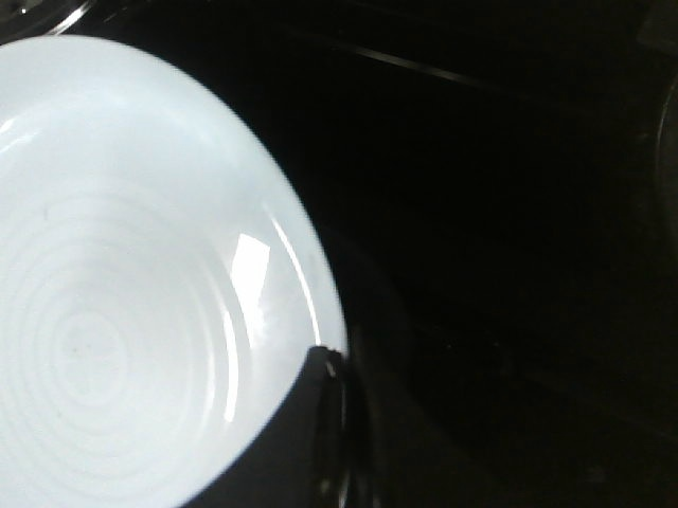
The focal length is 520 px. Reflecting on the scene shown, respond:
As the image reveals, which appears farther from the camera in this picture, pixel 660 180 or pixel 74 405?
pixel 660 180

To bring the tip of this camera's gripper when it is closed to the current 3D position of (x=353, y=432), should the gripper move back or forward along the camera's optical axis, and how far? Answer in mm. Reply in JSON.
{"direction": "back", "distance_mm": 24}

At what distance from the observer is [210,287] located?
0.14m

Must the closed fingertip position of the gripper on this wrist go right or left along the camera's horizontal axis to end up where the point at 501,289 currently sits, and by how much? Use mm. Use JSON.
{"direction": "right", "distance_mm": 57}

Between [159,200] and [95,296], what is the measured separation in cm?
3.1

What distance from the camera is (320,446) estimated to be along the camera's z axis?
0.245 feet

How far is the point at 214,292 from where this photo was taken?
135 millimetres

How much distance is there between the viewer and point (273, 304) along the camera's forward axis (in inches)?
5.06

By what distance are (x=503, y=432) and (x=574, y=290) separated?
5.5 centimetres

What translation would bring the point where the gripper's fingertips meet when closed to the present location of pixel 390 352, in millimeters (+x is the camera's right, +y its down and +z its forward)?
(17, 9, 74)

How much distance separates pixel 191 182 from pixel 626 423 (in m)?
0.16

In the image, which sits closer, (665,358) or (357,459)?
(357,459)

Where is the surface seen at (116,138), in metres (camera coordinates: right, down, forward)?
(-0.058, -0.027, 0.138)

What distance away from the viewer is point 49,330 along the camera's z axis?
140 mm

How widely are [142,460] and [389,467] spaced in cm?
9.1

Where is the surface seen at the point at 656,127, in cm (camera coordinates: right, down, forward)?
(11.3, -4.0, 18.5)

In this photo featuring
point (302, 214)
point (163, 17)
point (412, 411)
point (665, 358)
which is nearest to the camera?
point (412, 411)

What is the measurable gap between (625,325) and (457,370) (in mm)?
58

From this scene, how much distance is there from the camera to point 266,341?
0.13 m

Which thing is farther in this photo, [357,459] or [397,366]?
[397,366]

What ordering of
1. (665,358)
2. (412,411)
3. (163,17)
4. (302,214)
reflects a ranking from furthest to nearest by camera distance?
(163,17) → (665,358) → (302,214) → (412,411)

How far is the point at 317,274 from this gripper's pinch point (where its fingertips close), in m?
0.03

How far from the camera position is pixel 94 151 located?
0.14m

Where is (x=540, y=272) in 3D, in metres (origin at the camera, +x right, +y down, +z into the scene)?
(0.073, 0.011, 0.188)

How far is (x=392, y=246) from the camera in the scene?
19.8cm

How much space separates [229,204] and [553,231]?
0.394 feet

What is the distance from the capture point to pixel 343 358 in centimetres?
10.4
